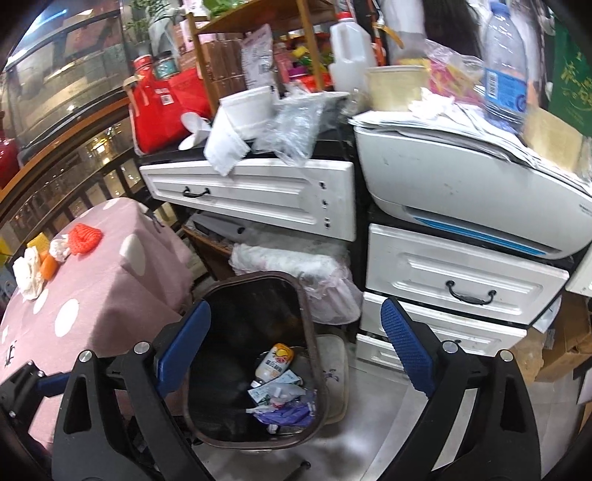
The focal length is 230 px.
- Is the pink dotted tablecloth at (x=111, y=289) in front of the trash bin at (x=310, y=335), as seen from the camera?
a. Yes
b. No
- a
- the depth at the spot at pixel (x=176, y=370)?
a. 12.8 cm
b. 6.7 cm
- b
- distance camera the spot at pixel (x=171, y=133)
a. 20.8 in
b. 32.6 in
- a
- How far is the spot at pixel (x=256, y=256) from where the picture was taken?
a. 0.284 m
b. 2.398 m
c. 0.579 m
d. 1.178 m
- c
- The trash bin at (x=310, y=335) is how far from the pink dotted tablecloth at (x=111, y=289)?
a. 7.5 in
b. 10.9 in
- b
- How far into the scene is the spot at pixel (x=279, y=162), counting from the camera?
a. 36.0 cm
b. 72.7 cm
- a
